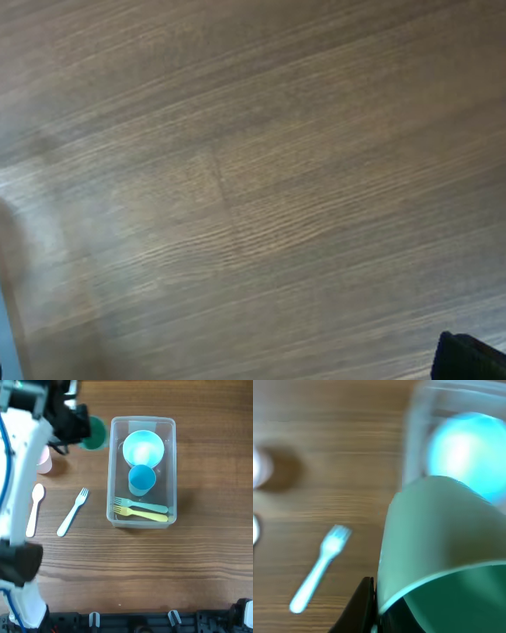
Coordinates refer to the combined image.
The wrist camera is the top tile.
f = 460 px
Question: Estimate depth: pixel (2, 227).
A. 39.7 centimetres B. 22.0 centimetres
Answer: A

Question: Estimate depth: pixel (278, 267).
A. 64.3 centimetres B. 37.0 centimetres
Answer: B

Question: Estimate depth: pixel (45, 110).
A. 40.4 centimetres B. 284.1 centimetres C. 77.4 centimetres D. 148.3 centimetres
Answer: A

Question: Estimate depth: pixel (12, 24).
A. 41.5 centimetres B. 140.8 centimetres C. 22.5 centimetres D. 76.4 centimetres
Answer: A

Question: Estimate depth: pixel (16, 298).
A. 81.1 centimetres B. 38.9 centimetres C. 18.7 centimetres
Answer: B

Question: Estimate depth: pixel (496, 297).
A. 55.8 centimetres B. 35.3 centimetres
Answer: B

